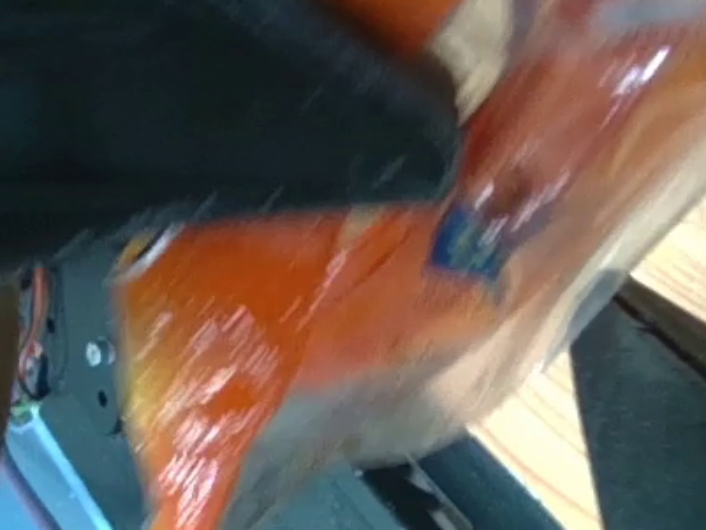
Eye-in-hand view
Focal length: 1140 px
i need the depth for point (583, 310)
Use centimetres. 13.7 cm
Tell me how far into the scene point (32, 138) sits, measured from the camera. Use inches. 4.2 in
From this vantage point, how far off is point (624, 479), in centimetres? 12.7 cm
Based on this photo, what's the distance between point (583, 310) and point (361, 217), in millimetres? 32 mm
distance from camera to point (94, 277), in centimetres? 39.7 cm
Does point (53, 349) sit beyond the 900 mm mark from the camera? no
